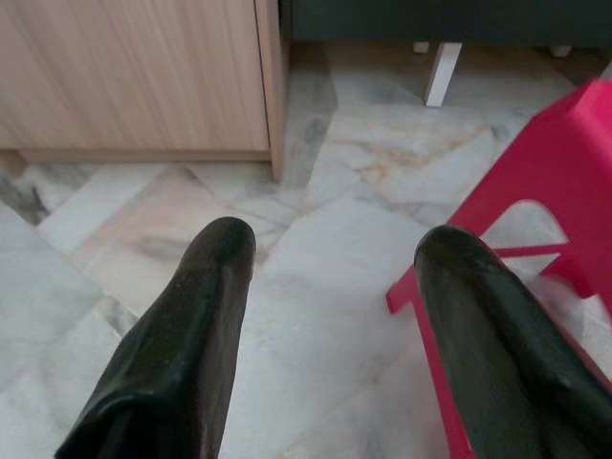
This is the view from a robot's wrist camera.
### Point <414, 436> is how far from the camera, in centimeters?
Maybe 55.3cm.

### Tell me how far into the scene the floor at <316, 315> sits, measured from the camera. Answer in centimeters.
That's 65.6cm.

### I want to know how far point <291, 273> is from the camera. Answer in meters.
The camera is 0.701m from point <291, 273>.

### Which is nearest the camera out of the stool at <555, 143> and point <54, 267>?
That would be the stool at <555, 143>.

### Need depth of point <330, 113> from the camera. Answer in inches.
Maybe 37.5in.

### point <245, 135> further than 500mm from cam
yes

